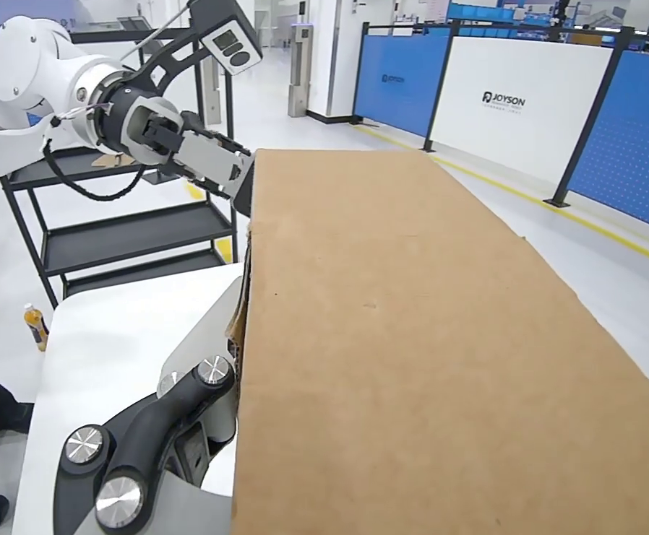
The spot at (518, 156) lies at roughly 3.1m from the camera.
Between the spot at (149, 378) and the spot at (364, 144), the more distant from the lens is the spot at (364, 144).
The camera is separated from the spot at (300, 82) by 4.3m.
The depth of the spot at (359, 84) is 4.2m.
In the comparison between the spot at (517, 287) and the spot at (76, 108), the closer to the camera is the spot at (517, 287).
